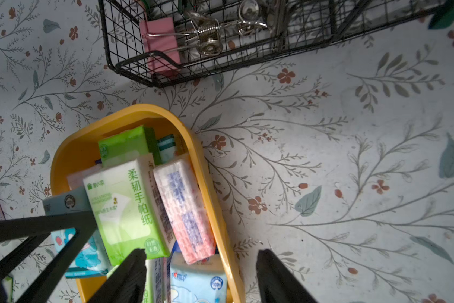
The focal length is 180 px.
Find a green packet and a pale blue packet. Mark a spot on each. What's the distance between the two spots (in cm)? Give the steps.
Green packet: pixel (132, 221), depth ≈ 14.3 cm
Pale blue packet: pixel (199, 281), depth ≈ 16.1 cm
Difference in the image plane ≈ 7.6 cm
Depth difference = 16.1 − 14.3 = 1.8 cm
Total distance = √(difference in the image plane² + depth difference²) = √(7.6² + 1.8²) = 7.8 cm
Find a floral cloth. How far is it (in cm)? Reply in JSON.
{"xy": [335, 133], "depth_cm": 17.8}
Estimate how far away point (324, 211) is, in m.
0.185
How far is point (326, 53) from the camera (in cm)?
17.5
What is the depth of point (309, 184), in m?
0.187
